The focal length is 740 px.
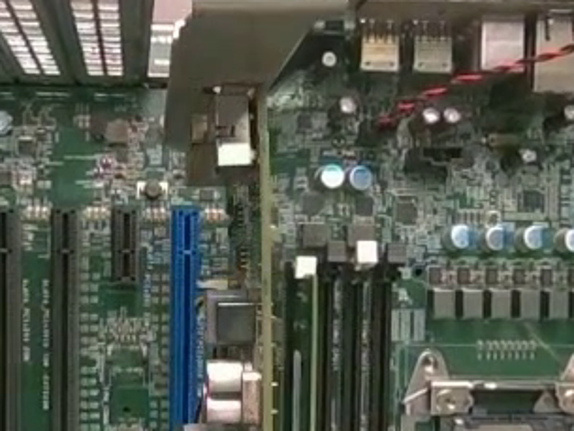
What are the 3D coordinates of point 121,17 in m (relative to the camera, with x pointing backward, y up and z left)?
(-0.187, 0.050, 0.042)

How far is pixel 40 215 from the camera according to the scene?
0.808 ft

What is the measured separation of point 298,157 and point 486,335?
0.093 meters

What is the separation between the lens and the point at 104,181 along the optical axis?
0.825 feet

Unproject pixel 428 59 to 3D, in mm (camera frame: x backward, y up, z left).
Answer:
(-260, 51, -45)

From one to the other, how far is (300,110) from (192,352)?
9.2 centimetres

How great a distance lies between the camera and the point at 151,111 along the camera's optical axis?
0.840ft

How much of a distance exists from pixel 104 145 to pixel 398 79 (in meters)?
0.104

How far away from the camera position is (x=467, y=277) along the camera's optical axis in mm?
274

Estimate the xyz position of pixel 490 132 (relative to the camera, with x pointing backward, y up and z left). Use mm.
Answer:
(-279, 29, -71)

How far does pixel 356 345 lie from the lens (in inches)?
10.29

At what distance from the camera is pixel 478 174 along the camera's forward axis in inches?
10.95

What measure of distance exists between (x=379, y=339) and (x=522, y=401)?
5.8 cm

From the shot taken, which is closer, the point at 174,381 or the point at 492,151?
the point at 174,381

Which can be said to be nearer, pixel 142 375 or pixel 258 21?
pixel 258 21

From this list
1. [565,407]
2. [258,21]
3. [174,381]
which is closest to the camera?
[258,21]

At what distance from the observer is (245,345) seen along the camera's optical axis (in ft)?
0.460

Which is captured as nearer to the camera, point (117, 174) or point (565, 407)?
point (117, 174)

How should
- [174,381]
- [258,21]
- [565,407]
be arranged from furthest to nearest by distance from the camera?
1. [565,407]
2. [174,381]
3. [258,21]

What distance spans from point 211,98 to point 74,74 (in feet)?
0.392

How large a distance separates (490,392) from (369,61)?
0.404ft

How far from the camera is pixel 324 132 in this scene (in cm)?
26.8

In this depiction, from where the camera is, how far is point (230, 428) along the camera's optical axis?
0.473 feet
